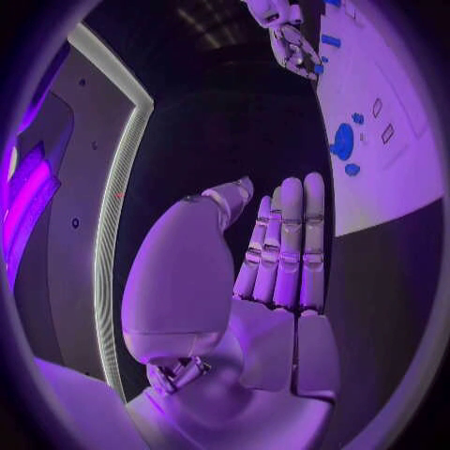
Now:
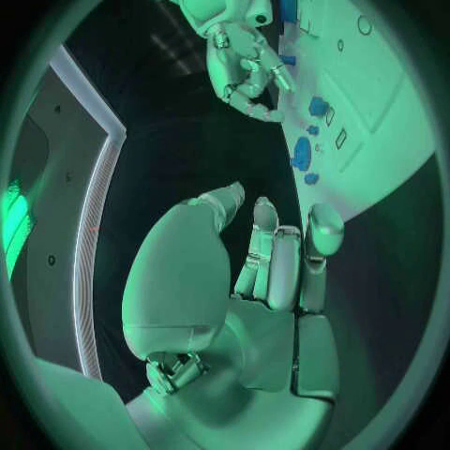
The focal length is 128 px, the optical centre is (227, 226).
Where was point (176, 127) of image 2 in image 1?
[206, 101]
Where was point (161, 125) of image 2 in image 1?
[190, 97]
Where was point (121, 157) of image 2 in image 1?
[148, 129]
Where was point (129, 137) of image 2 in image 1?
[157, 109]
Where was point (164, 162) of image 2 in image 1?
[192, 134]
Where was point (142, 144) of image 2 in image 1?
[169, 116]
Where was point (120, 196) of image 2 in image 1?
[146, 166]
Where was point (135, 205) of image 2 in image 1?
[161, 175]
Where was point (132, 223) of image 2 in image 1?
[158, 192]
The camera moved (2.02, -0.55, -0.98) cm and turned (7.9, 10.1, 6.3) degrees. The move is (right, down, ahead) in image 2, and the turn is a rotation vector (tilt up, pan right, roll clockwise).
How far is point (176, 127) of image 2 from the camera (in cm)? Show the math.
Same point in image 1: (206, 101)
Lens distortion: too large to triangulate
Depth by eye ≈ 104.4 cm
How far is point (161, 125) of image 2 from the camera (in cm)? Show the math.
Same point in image 1: (190, 97)
Lens distortion: too large to triangulate
Depth by eye ≈ 112.0 cm
